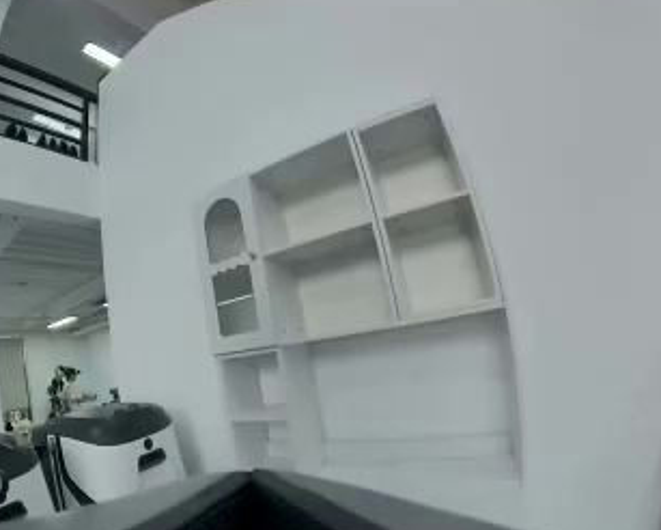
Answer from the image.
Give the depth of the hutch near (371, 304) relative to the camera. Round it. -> I'd estimate 1.21 meters.
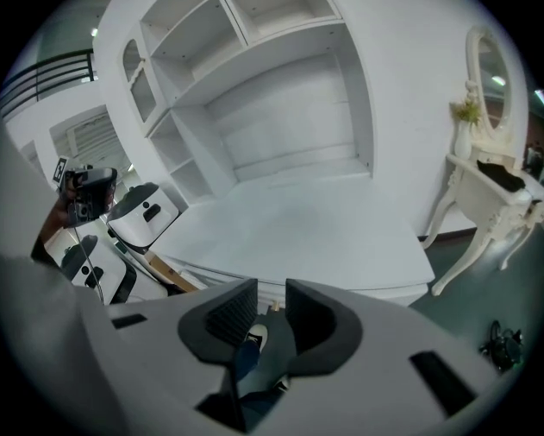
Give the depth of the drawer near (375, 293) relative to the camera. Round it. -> I'd estimate 0.16 meters.
